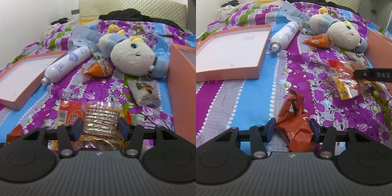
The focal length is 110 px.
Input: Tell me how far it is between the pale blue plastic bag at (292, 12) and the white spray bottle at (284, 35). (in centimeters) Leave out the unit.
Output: 24.4
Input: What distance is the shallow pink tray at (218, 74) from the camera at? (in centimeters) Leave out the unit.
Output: 20.6
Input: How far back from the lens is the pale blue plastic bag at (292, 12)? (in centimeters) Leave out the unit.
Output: 41.5
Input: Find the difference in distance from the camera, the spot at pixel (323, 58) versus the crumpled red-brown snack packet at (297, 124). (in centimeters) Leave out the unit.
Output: 18.1
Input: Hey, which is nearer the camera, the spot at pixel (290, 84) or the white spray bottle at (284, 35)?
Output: spot at pixel (290, 84)
